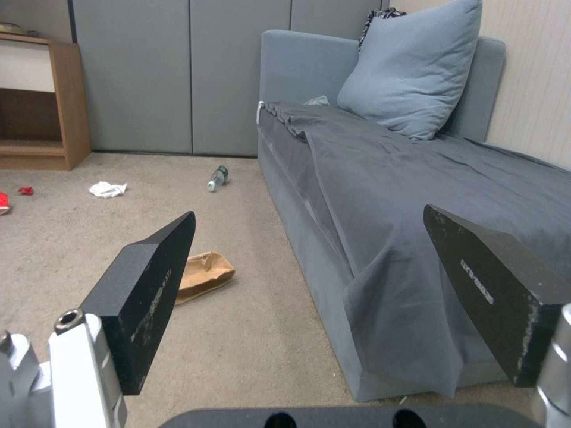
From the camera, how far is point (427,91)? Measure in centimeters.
106.8 cm

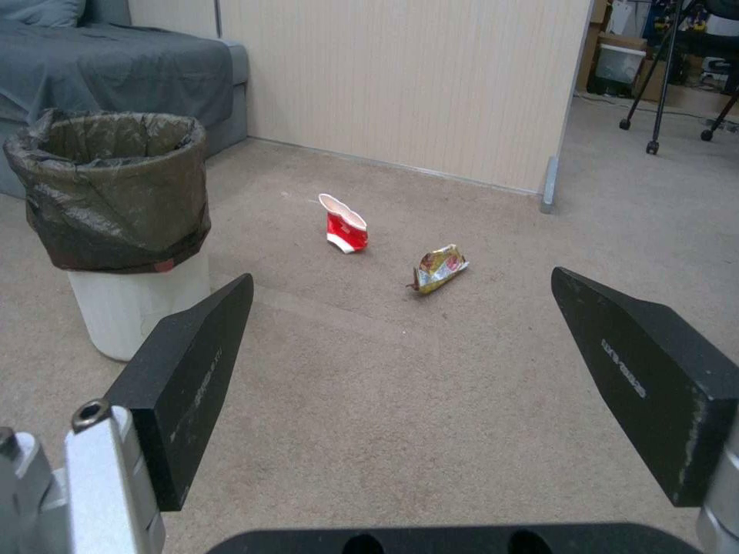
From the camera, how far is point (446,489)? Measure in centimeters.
50.9 cm

